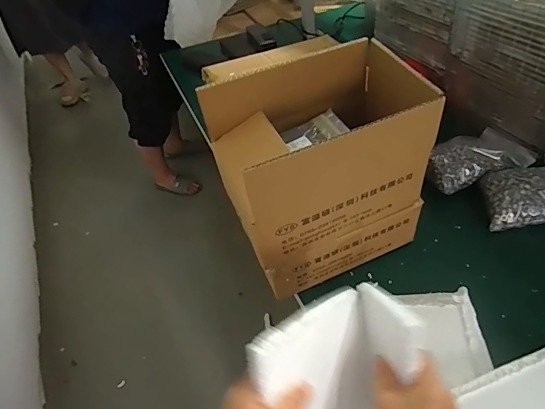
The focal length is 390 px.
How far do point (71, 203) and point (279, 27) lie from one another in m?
1.273

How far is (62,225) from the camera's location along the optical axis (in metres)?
1.906

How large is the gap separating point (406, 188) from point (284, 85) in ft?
0.757

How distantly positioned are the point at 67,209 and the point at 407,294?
1775mm

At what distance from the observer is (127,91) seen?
167.8cm

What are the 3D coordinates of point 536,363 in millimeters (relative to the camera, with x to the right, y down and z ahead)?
(340, 205, 473)

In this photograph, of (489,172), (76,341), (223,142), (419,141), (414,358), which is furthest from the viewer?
(76,341)

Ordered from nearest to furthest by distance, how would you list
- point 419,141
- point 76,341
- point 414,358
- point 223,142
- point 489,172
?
point 414,358 < point 419,141 < point 223,142 < point 489,172 < point 76,341

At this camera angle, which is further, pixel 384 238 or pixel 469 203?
pixel 469 203

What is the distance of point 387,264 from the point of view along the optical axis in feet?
2.152

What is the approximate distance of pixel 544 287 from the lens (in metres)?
0.597

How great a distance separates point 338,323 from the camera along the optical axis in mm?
395

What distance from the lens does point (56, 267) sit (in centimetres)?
180.8

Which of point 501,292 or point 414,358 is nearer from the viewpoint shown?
point 414,358

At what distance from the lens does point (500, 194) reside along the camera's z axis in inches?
26.65

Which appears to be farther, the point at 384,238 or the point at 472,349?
the point at 384,238

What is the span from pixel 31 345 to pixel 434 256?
1.284 metres

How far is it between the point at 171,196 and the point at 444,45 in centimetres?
147.2

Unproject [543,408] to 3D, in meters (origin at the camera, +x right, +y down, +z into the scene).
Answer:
(0.320, 0.241, 0.432)

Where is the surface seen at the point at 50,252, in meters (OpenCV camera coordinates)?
(-0.978, 0.215, 1.824)

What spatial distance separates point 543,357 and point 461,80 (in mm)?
615

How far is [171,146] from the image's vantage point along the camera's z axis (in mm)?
2144

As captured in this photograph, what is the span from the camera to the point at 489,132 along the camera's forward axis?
0.839m
